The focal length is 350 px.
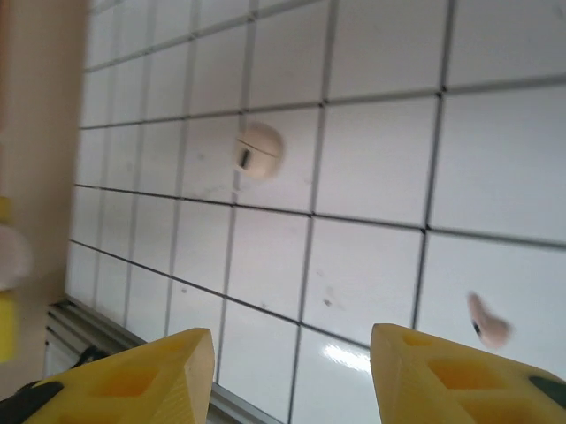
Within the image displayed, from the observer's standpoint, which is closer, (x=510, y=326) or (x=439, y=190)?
(x=510, y=326)

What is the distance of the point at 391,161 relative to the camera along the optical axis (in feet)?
0.892

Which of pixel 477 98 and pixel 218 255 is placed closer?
pixel 477 98

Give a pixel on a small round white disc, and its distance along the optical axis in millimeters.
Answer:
(259, 150), 327 millimeters

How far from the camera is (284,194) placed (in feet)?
1.099

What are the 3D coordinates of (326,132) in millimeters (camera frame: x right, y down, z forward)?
(39, -74, 308)

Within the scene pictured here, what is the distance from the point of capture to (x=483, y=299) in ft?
0.756

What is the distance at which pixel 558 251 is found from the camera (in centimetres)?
20.7

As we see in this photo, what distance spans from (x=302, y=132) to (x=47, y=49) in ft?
1.909

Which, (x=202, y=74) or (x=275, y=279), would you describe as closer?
(x=275, y=279)

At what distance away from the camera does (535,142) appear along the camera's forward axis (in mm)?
216

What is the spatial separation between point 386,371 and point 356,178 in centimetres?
22.4

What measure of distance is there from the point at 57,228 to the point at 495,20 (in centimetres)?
73.9

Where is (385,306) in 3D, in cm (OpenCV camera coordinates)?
(8.0, 7.1, 27.1)

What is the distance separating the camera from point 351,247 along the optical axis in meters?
0.290

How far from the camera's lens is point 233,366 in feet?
1.212

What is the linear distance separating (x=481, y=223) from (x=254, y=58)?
10.66 inches

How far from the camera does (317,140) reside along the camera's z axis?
1.032 ft
